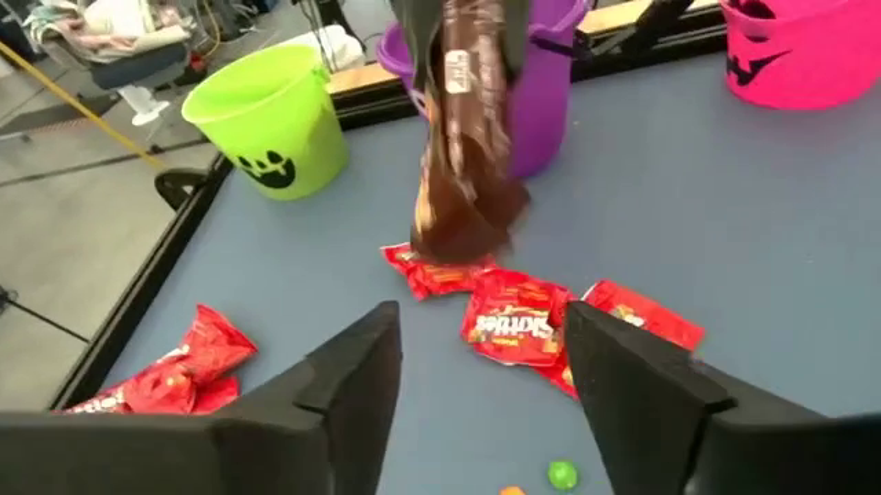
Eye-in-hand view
how much left or right till im lined up with the lime green basket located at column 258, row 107
(Unit: centimetres) Reply in plain English.

About 18.1 centimeters left, I think.

How far forward along the gripper's pointing direction does the lime green basket sit relative to the gripper's fingertips? (Unit: centimetres) Reply in plain English.

32.7 centimeters in the pointing direction.

Camera frame question: should the TCP go up or down to point at the lime green basket? Reply in plain English.

Go up to aim at the lime green basket.

